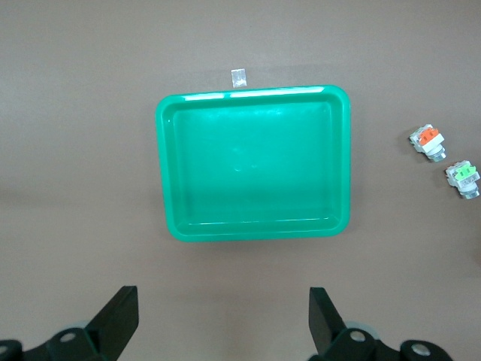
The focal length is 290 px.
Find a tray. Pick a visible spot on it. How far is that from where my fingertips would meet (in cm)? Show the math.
Where the fingertips would meet: at (224, 293), depth ≈ 16.4 cm
Tray: at (256, 167), depth ≈ 53.7 cm
Forward = object depth - fingertip depth = 53.7 - 16.4 = 37.3 cm
Right of the fingertips ≈ 3.6 cm
Down from the fingertips ≈ -9.2 cm
Total distance = sqrt(forward^2 + right^2 + down^2) = sqrt(37.3^2 + 3.6^2 + (-9.2)^2) = 38.6 cm
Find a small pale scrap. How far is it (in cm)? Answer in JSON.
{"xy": [239, 80], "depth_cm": 51.0}
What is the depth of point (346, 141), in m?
0.498
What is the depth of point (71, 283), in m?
0.597
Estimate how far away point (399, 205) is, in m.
0.540
